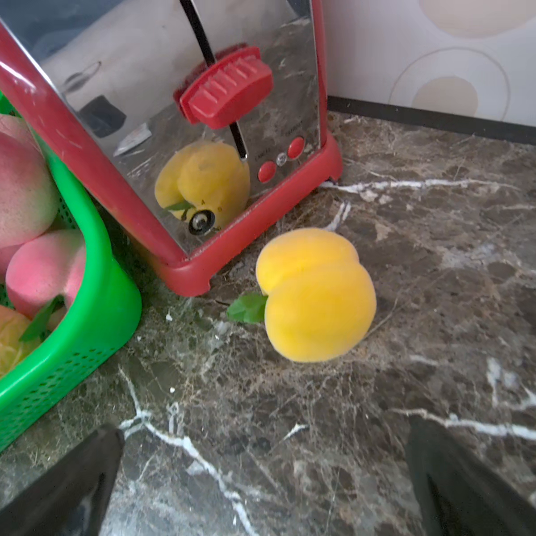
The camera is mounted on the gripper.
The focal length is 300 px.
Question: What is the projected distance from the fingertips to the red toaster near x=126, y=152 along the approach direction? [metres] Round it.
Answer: That'd be 0.09 metres.

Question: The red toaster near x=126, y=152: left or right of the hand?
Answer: The answer is left.

